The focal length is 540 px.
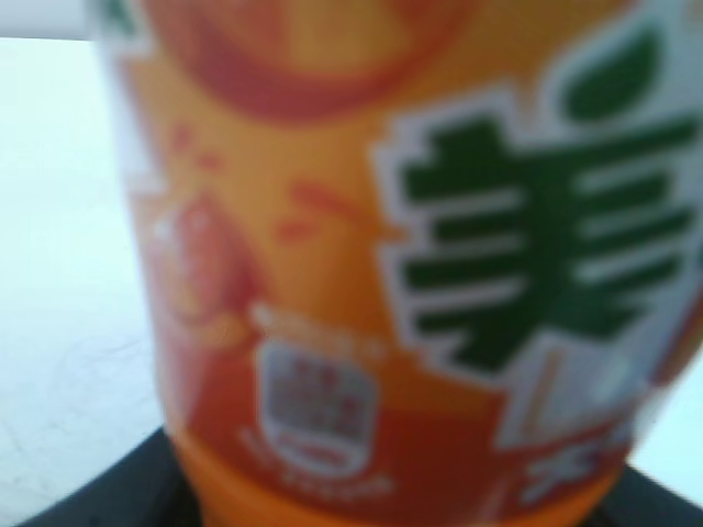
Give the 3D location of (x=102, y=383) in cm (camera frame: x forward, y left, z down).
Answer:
(19.5, 8.9, 5.0)

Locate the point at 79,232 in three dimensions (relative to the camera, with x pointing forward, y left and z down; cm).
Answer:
(27.3, 13.6, -0.7)

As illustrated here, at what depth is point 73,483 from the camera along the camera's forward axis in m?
0.163

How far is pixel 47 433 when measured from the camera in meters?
0.178

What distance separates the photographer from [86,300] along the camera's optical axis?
0.233 m

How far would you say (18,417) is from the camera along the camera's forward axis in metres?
0.182

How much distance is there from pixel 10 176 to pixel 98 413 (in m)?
0.196

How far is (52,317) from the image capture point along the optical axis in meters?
0.223

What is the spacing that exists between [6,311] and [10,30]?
459 mm

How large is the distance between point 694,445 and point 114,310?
227 mm

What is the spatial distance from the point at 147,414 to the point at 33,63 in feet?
1.326

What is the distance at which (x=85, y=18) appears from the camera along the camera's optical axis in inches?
21.72

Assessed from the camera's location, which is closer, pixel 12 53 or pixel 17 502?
pixel 17 502

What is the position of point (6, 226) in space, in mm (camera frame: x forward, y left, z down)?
(276, 175, -10)

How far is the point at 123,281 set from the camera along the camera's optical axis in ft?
0.800

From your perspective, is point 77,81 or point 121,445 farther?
point 77,81

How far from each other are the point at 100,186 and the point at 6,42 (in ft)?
1.013

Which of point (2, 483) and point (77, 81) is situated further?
point (77, 81)

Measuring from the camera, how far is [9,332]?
0.215m

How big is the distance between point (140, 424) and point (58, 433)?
0.083 feet

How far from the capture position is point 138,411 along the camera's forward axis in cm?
18.6
